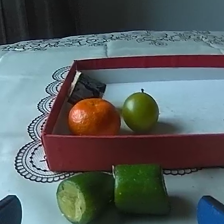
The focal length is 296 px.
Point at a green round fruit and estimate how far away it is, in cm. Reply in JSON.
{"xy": [140, 112], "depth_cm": 25.6}
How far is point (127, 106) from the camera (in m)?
0.260
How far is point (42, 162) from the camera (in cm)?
24.3
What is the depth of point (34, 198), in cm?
20.4
